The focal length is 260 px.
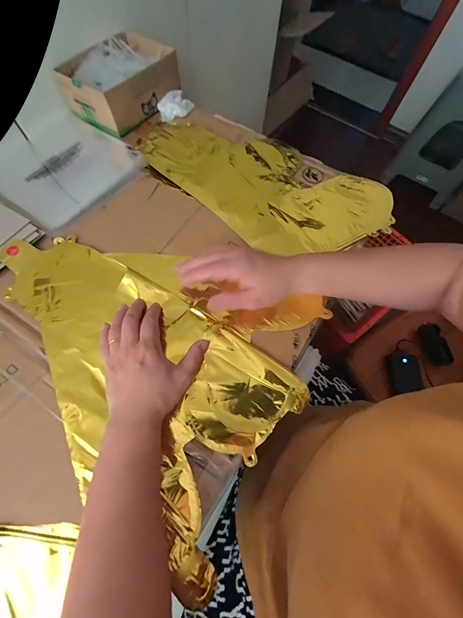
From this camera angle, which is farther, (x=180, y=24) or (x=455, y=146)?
(x=455, y=146)

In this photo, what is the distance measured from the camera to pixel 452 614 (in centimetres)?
12.1

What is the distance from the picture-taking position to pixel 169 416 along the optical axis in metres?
0.305

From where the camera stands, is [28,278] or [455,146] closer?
[28,278]

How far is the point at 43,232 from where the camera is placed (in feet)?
1.284

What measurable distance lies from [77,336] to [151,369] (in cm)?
12.6

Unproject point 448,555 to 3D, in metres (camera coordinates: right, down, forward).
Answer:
(0.113, 0.128, 0.136)

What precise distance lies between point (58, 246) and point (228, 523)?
50.8 cm

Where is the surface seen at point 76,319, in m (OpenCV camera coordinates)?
(-0.204, 0.013, 0.343)

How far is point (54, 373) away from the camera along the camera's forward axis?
316mm

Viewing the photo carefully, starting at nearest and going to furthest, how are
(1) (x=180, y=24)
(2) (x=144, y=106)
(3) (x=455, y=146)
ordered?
1. (2) (x=144, y=106)
2. (1) (x=180, y=24)
3. (3) (x=455, y=146)

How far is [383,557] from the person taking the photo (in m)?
0.150

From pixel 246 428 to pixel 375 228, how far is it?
1.196ft

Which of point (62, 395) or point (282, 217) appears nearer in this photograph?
point (62, 395)

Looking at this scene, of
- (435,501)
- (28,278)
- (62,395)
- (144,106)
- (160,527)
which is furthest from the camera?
(144,106)

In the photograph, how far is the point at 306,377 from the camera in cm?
48.5

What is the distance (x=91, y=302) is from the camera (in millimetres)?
352

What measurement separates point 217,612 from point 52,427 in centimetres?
34.5

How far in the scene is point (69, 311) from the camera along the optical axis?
346mm

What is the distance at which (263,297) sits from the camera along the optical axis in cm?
30.4

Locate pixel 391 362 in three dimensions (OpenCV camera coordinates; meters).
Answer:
(0.415, 0.138, 0.678)

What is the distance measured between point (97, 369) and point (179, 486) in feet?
0.545

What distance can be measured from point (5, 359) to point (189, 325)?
0.230m
